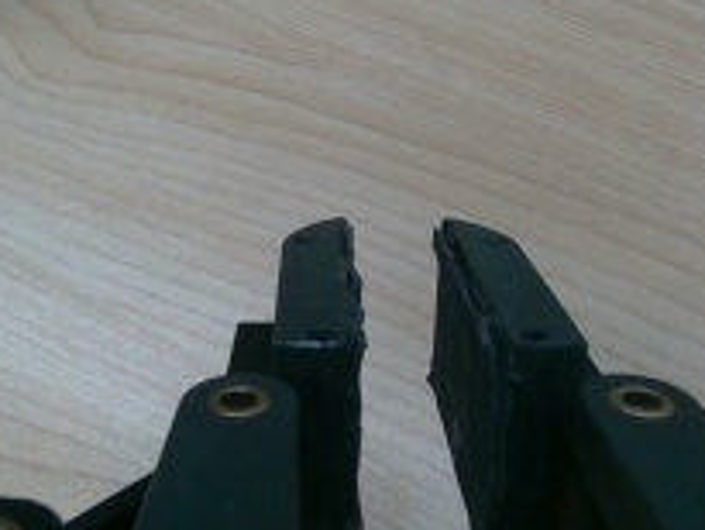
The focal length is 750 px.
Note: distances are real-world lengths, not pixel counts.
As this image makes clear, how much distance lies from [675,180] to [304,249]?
0.130 meters

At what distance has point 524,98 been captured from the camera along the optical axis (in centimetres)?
20.4

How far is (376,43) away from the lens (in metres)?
0.214

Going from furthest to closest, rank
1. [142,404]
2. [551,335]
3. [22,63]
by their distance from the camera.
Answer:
[22,63], [142,404], [551,335]

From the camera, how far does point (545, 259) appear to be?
0.177m

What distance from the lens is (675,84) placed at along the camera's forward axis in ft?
0.682

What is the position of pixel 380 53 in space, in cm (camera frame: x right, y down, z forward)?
(0.8, -6.0, 21.1)

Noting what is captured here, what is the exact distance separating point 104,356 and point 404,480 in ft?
0.226

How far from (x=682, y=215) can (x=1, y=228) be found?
166 mm

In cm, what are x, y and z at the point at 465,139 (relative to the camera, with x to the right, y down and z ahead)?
(2.9, -3.3, 19.6)

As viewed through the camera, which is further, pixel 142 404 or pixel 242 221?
pixel 242 221

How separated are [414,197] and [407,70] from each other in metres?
0.044

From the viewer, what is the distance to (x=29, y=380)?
159 millimetres

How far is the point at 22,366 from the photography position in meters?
0.160

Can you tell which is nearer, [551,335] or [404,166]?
[551,335]

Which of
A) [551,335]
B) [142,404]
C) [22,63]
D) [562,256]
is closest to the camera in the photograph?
[551,335]

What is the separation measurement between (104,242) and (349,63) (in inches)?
3.31

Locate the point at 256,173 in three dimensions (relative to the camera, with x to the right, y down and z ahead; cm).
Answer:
(-2.5, -2.3, 18.9)

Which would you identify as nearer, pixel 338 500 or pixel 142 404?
pixel 338 500

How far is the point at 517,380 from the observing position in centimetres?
7.4

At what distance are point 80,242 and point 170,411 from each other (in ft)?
0.163

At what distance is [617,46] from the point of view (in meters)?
0.215

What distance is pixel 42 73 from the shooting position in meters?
0.205
